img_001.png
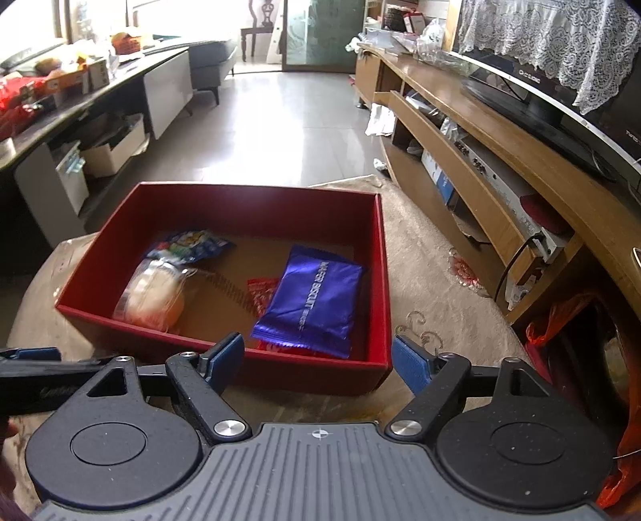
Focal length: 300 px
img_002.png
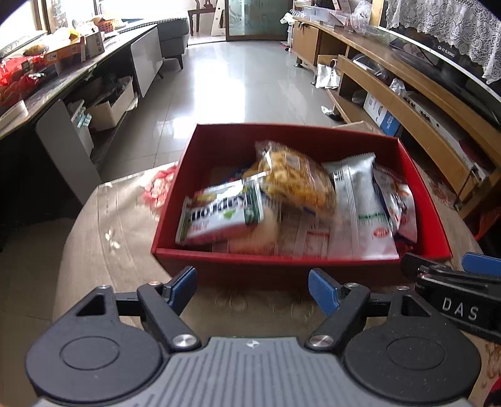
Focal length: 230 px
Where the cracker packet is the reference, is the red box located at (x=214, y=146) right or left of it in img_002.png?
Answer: left
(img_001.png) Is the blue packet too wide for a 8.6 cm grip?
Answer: no
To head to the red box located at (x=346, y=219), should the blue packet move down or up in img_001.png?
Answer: up
